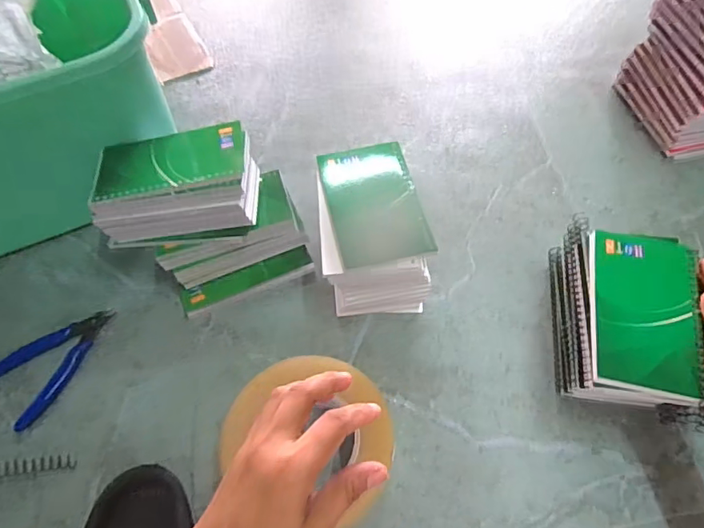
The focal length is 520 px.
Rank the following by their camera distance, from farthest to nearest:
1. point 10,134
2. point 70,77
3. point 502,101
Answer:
1. point 502,101
2. point 10,134
3. point 70,77

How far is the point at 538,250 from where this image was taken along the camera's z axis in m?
0.534

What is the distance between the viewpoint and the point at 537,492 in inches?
16.26

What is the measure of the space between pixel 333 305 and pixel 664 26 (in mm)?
475

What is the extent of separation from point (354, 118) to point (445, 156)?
0.434 feet

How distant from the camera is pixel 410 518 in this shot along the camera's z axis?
41.4 centimetres

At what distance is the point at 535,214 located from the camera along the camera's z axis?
0.560m

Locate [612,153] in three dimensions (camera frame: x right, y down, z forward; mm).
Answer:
(308, -131, 598)

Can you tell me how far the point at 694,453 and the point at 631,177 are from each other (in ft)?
0.997

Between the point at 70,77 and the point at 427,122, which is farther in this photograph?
the point at 427,122

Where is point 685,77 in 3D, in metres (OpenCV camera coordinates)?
(0.358, -0.200, 0.540)

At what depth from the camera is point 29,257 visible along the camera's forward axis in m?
0.583

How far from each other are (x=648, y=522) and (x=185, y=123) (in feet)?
2.112

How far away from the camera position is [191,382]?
1.585 feet

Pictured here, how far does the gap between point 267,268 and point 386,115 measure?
0.864ft

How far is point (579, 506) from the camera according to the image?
0.407m

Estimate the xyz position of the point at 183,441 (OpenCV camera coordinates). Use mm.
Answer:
(-146, 154, 452)

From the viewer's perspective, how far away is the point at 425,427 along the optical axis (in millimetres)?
447

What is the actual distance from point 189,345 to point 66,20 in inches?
16.26

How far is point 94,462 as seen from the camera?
1.490ft

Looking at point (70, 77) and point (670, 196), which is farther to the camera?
point (670, 196)

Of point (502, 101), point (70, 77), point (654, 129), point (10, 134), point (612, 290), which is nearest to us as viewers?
point (612, 290)
